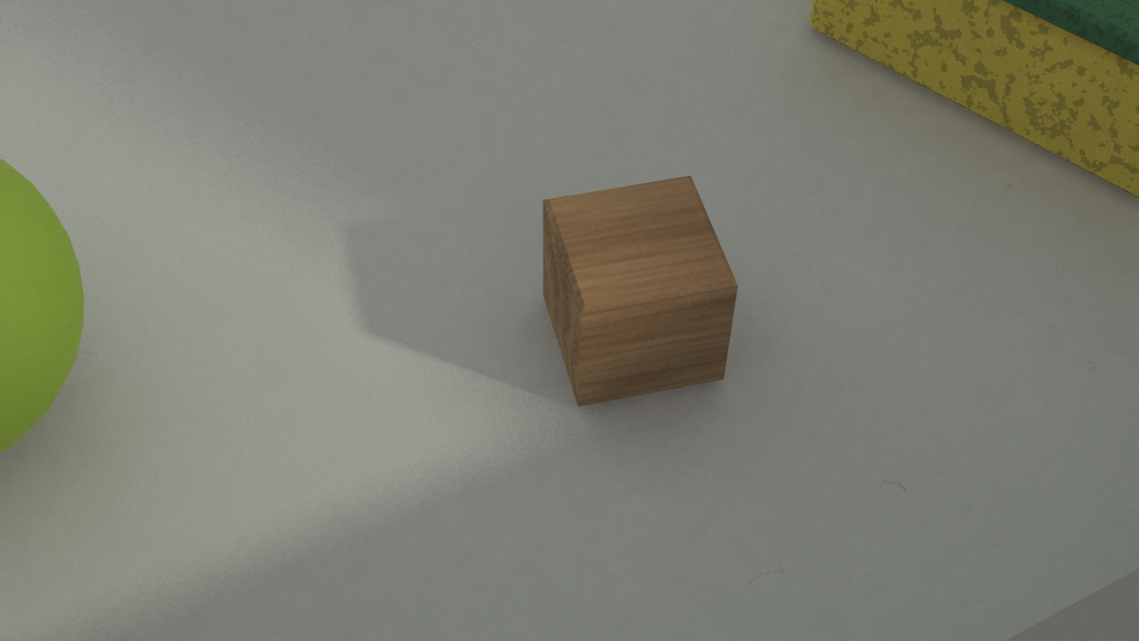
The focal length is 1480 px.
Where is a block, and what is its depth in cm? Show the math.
Pixel: (636, 289)
Endpoints: (620, 187), (659, 390)
Span in the image = √((659 - 620)² + (390 - 187)²) = 207 px
Physical span ≈ 3.7 cm
Depth = focal length × physical span / span in the image = 1480 × 3.7 / 207 = 26.5 cm
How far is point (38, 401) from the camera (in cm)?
24.2
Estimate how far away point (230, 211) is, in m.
0.30
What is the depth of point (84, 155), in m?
0.31
